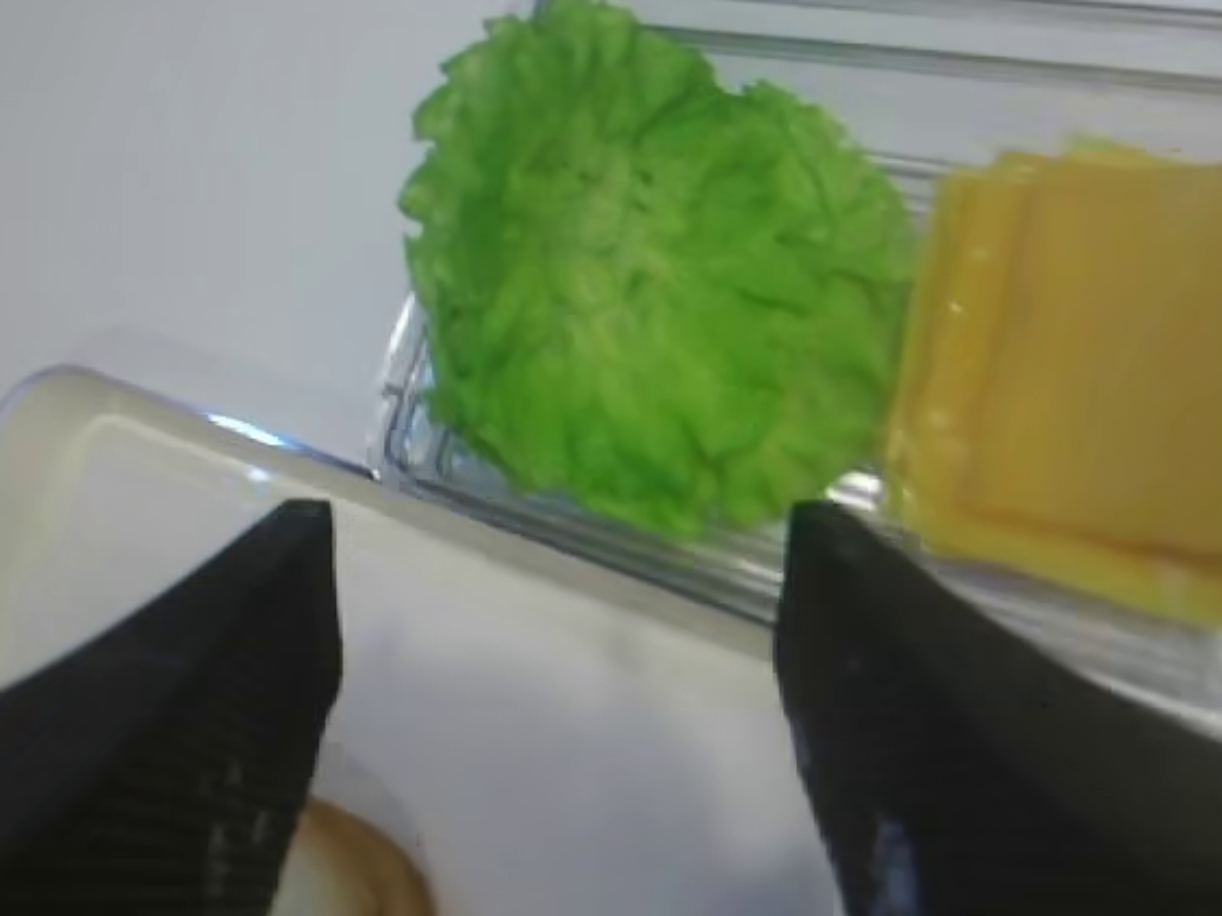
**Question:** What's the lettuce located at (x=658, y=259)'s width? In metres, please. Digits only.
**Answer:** 0.119

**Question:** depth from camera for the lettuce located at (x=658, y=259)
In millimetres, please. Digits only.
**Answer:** 263

